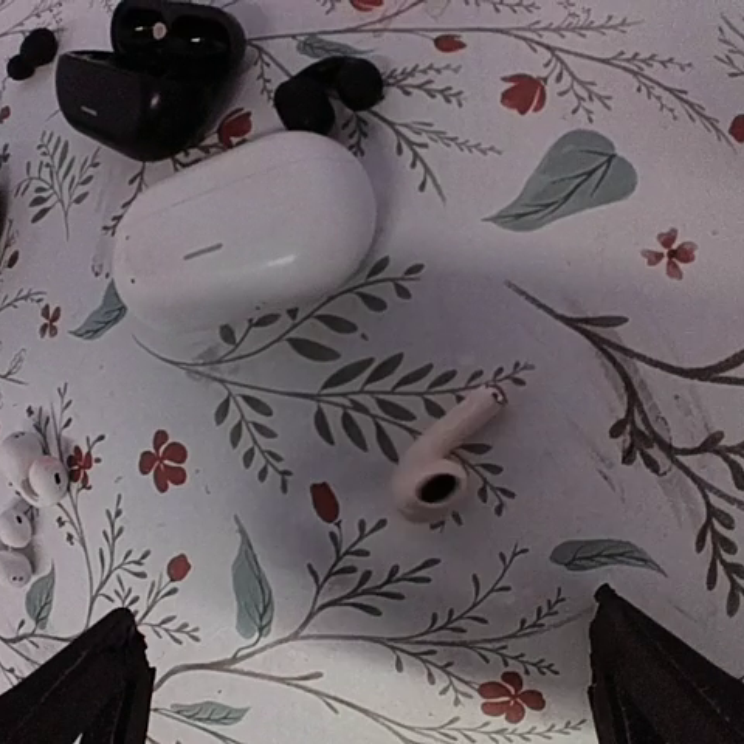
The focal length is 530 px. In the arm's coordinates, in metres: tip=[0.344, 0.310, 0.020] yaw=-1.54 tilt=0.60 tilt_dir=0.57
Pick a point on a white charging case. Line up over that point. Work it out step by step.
White charging case: pixel (264, 225)
Spot straight below the gripper: (394, 608)
Error right in the image ≈ -0.017 m
Error up in the image ≈ 0.082 m
Image right, in the arm's axes = (cos(yaw), sin(yaw)) = (cos(-1.54), sin(-1.54)) = (0.031, -1.000)
Image up, in the arm's axes = (-sin(yaw), cos(yaw)) = (1.000, 0.031)
Move = error right × image right + error up × image up = -0.017 × (0.031, -1.000) + 0.082 × (1.000, 0.031) = (0.081, 0.020) m
Target = tip + move = (0.344, 0.310) + (0.081, 0.020) = (0.425, 0.330) m
Distance to move = √(0.081² + 0.020²) = 0.083 m
Lined up to begin with (within 0.02 m)? 0.083 ≥ 0.02, so no
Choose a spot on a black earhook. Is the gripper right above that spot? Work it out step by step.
Black earhook: pixel (303, 104)
Spot straight below the gripper: (394, 608)
Error right in the image ≈ -0.016 m
Error up in the image ≈ 0.117 m
Image right, in the arm's axes = (cos(yaw), sin(yaw)) = (cos(-1.54), sin(-1.54)) = (0.031, -1.000)
Image up, in the arm's axes = (-sin(yaw), cos(yaw)) = (1.000, 0.031)
Move = error right × image right + error up × image up = -0.016 × (0.031, -1.000) + 0.117 × (1.000, 0.031) = (0.117, 0.020) m
Target = tip + move = (0.344, 0.310) + (0.117, 0.020) = (0.461, 0.330) m
Distance to move = √(0.117² + 0.020²) = 0.119 m
Lined up (within 0.02 m)? 0.119 ≥ 0.02, so no
